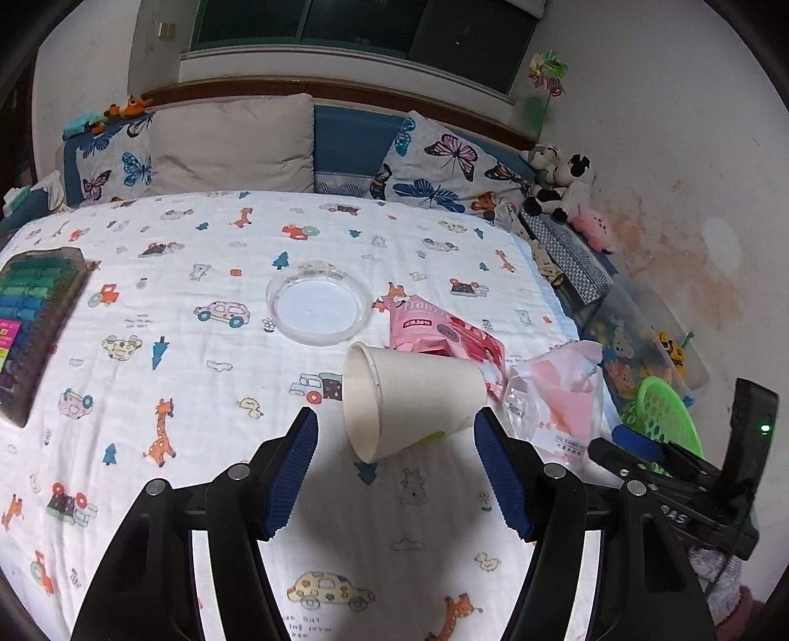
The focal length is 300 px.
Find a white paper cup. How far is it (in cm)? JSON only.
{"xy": [401, 399], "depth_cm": 16.5}
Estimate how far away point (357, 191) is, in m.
1.06
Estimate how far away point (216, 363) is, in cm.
20.8
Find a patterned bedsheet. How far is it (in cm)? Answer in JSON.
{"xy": [398, 548], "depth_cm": 15.8}
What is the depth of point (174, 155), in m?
0.67
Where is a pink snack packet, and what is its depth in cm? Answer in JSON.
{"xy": [423, 328], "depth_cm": 22.9}
